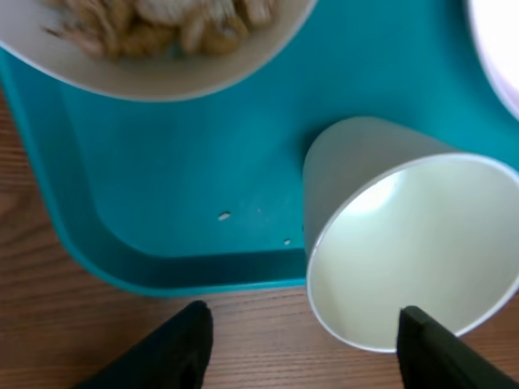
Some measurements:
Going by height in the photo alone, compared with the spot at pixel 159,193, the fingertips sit lower.
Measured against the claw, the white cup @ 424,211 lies right.
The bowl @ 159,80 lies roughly 91 millimetres from the fingertips.
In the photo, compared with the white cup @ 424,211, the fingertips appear lower.
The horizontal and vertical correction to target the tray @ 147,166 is 77 millimetres to the left and 9 millimetres up.
